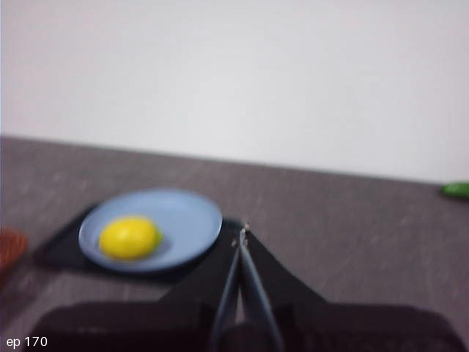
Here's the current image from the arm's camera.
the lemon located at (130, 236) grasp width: 8 cm.
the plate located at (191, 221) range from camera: 53 cm.
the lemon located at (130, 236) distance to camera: 42 cm.
